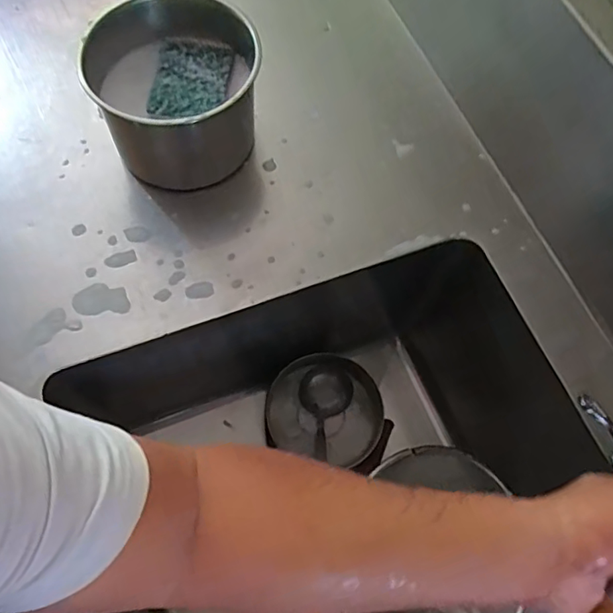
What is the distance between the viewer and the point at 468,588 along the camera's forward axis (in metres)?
0.323

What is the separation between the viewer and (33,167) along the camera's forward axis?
58.9 cm

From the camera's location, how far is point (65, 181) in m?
0.590

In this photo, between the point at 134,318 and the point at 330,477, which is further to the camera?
the point at 134,318

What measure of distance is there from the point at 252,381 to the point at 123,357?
28.2 cm

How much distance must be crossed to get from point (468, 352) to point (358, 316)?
0.182 metres

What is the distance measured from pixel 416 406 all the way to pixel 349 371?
0.554 feet

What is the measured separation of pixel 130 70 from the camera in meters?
0.575

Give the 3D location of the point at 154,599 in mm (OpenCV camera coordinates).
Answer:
(-87, 167, 286)

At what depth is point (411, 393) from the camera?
85.5 centimetres

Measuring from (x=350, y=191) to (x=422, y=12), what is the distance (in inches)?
11.31

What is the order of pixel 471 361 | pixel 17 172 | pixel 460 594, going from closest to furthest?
pixel 460 594, pixel 17 172, pixel 471 361

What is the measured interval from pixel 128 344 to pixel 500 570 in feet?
1.209

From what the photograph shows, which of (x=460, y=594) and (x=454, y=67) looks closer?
(x=460, y=594)

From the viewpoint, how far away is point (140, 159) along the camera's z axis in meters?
0.552

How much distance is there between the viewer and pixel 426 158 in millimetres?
628

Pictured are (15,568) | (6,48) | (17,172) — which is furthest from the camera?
(6,48)

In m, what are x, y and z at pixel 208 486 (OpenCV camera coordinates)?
(-0.058, 0.106, 0.303)

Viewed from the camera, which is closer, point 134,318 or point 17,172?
point 134,318

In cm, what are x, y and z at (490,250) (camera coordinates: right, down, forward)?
(19.8, -6.0, 60.1)

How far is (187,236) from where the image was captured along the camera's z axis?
0.575m

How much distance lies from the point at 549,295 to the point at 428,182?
0.180 meters

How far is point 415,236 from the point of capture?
586 mm
